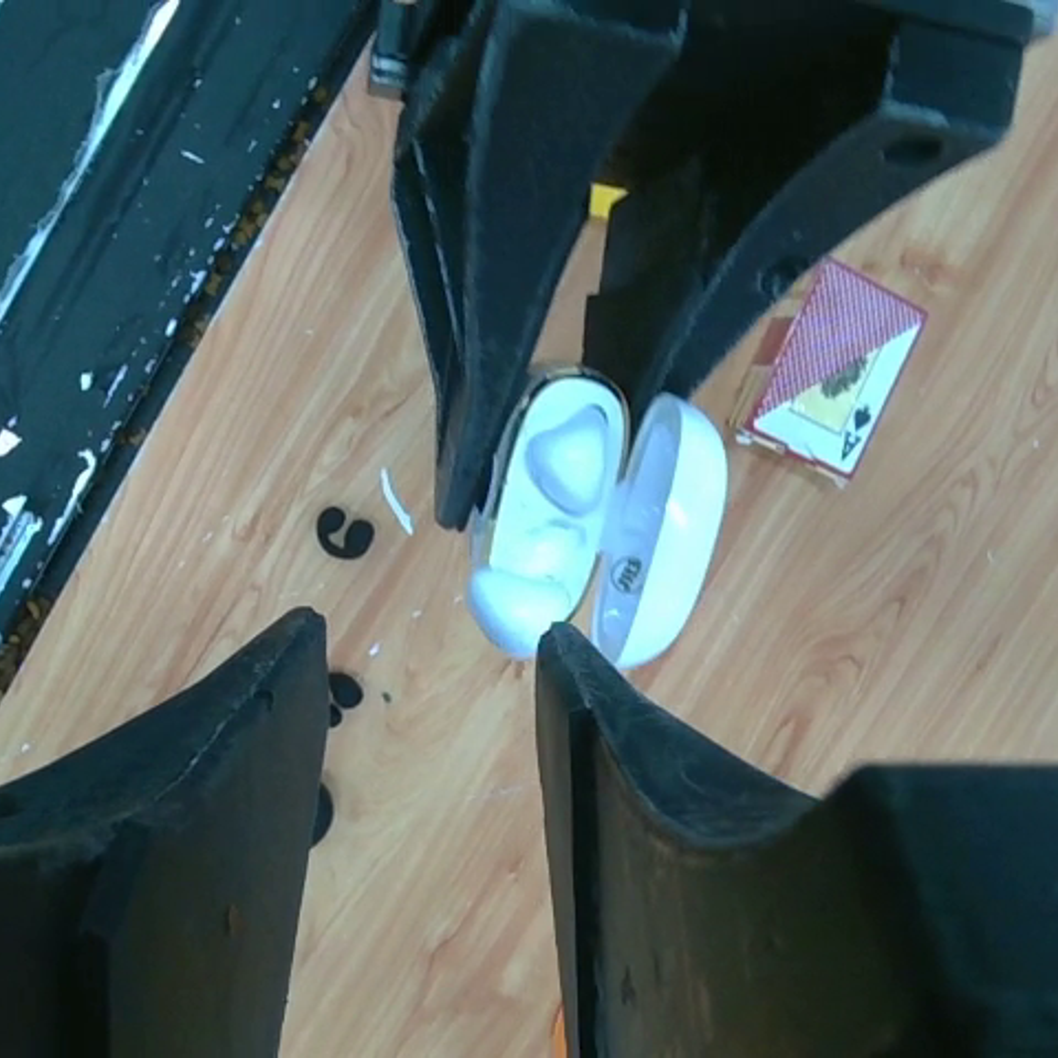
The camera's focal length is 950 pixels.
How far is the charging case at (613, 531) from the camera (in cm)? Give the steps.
Real span ≈ 4.2 cm
Edges: (488, 496), (708, 558)
Span in the image = sqrt((708 - 488)^2 + (558 - 496)^2) = 229 px
Depth = focal length * real span / span in the image = 950 * 4.2 / 229 = 17.4 cm
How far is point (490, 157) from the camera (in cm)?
13.6
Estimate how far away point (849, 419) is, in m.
0.46
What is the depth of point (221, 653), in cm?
43.8
